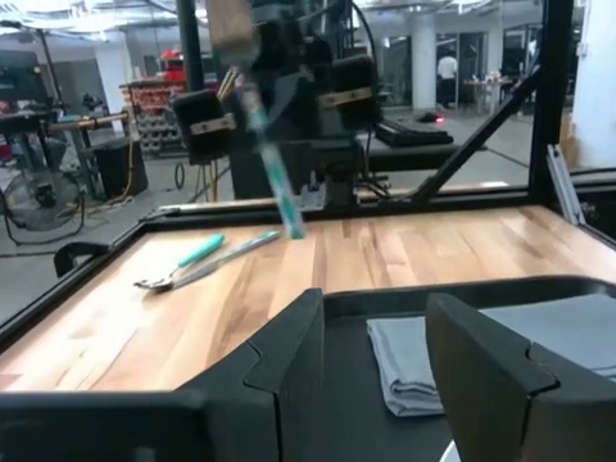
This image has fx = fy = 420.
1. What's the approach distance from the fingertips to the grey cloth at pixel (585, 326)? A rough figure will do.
9 in in the pointing direction.
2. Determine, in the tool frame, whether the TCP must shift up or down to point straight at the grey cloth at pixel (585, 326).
Go down.
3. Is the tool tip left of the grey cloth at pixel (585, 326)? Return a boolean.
true
